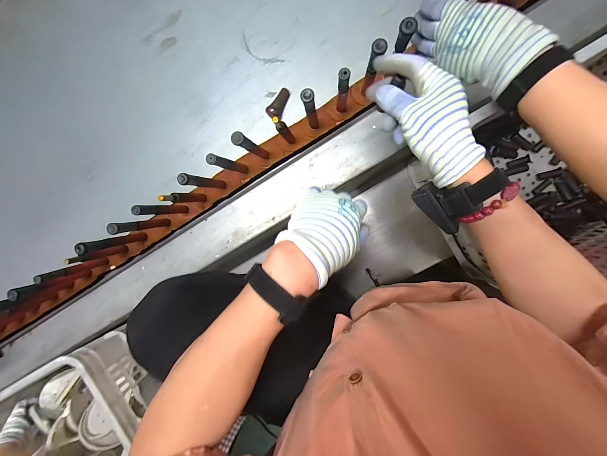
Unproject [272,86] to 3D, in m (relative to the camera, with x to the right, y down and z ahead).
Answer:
(-0.061, -0.281, 0.516)

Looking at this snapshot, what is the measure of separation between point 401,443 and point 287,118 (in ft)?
1.663

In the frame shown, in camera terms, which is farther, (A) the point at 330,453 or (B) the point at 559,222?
(B) the point at 559,222

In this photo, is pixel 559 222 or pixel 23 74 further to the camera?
pixel 23 74

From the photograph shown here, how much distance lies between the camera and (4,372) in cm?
63.5

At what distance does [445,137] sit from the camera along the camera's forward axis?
0.280 meters

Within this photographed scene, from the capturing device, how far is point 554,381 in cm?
17.4

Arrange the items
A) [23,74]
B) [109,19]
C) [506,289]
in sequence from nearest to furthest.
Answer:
1. [506,289]
2. [23,74]
3. [109,19]

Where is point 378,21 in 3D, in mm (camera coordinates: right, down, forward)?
(138, -382, 482)

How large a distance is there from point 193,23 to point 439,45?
478 mm

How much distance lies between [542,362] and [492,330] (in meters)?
0.047

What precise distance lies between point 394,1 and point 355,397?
62.2cm

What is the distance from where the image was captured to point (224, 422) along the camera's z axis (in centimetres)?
24.9

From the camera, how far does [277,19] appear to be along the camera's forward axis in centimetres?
50.5

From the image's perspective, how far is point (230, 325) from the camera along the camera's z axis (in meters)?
0.256

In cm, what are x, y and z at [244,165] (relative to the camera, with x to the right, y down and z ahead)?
(-11.2, -11.7, 49.3)

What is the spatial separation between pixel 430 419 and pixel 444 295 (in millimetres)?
287

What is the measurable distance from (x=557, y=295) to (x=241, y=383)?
321 millimetres

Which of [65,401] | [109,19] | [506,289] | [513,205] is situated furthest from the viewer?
[109,19]

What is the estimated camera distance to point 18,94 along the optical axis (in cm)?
74.1

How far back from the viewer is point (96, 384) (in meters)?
0.504

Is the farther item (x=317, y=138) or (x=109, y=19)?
(x=109, y=19)

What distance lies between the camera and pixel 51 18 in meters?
0.687
